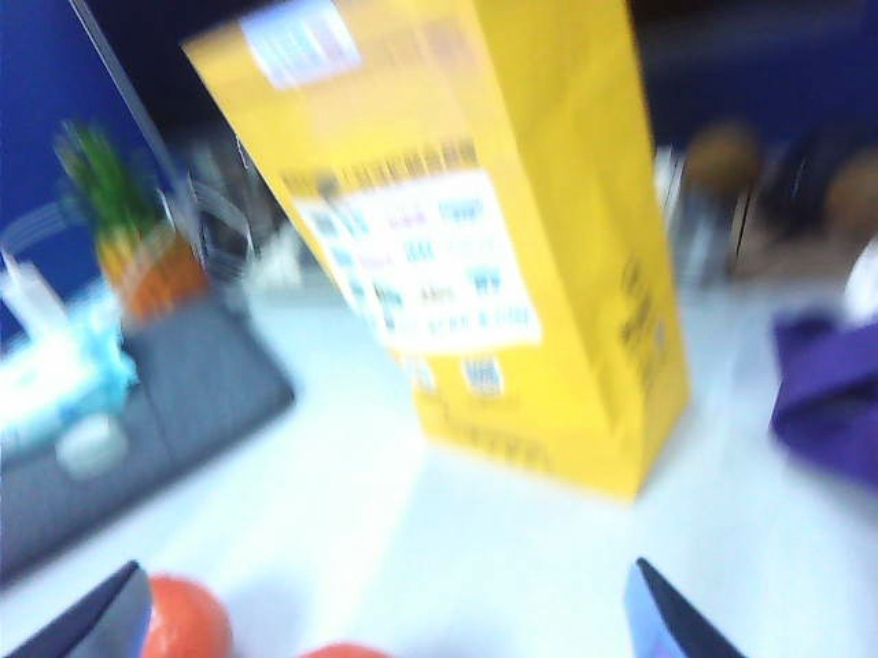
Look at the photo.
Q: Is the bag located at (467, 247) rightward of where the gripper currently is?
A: Yes
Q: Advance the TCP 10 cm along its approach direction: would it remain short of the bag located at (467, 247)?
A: Yes
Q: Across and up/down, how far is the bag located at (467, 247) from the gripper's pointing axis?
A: 1.4 cm to the right / 3.1 cm down
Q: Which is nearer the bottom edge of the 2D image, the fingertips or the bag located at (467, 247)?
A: The fingertips
